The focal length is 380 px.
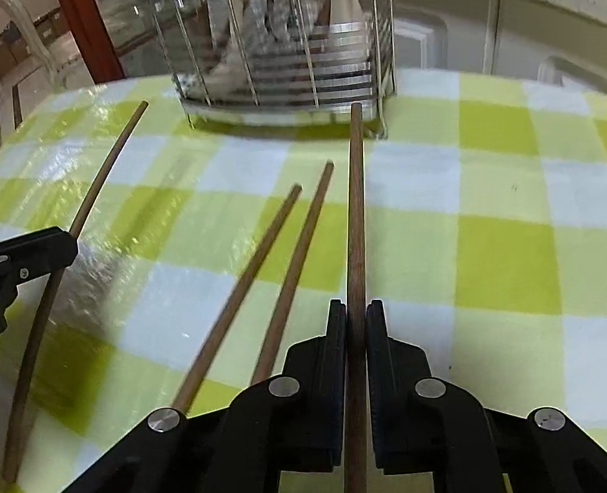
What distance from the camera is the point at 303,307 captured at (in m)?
0.19

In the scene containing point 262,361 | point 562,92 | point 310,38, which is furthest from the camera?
point 562,92

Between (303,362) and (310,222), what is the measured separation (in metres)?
0.13

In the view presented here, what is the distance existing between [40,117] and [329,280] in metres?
0.48

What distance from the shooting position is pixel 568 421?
0.191 ft

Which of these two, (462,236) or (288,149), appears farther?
(288,149)

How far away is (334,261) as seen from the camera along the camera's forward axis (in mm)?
198

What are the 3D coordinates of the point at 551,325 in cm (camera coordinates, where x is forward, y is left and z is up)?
(15.1, -11.5, -4.0)

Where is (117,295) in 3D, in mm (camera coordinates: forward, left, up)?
(212, 113, -31)

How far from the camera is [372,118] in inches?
8.94

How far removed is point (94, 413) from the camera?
17.0cm

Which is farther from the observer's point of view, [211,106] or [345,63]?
[211,106]

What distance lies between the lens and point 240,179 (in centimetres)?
24.8

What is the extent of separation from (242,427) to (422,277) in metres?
0.13

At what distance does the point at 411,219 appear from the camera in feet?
0.67

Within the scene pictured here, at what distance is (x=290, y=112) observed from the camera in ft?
0.76

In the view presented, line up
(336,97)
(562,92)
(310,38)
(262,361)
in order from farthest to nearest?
(562,92) > (336,97) > (310,38) > (262,361)

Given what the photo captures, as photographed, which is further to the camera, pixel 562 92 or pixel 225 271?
pixel 562 92

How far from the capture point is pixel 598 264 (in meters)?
0.16

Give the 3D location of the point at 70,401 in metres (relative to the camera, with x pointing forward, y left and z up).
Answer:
(0.176, 0.135, -0.089)

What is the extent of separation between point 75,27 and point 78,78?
4.074ft

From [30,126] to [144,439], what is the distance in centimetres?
51.6

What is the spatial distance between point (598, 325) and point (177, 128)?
0.33 metres
